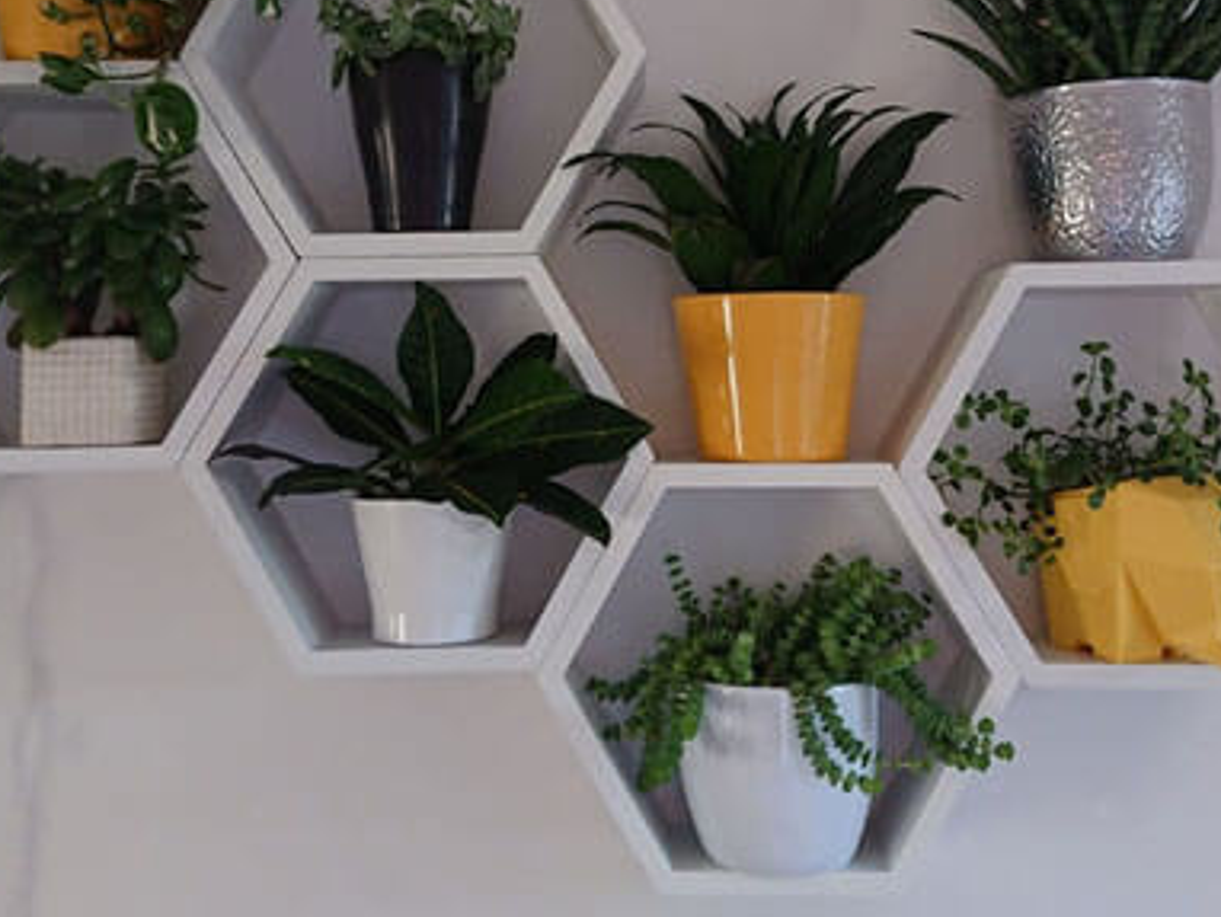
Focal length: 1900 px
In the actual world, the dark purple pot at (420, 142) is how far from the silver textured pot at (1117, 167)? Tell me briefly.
Approximately 430 mm.

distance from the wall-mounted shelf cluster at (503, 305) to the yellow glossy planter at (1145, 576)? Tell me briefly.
roughly 448 mm

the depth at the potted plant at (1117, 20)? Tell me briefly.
The potted plant at (1117, 20) sits about 1182 mm away.

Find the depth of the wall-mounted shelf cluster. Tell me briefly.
Estimated at 1290 mm.

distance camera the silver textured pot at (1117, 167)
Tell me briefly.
Approximately 1171 mm.

